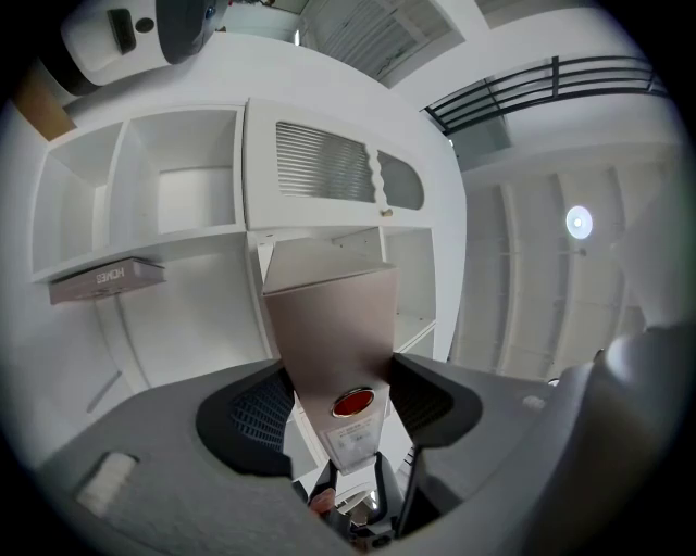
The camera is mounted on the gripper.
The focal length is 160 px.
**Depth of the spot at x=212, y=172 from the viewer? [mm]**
I'd estimate 384 millimetres.

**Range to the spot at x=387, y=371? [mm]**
The camera is 89 millimetres from the spot at x=387, y=371.

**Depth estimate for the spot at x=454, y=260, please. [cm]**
148.0 centimetres or so.

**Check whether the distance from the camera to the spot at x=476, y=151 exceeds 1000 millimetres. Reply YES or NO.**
YES

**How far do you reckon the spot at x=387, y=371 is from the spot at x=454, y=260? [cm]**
It comes to 176.3 centimetres.

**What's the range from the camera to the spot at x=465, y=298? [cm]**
It's 283.4 centimetres away.

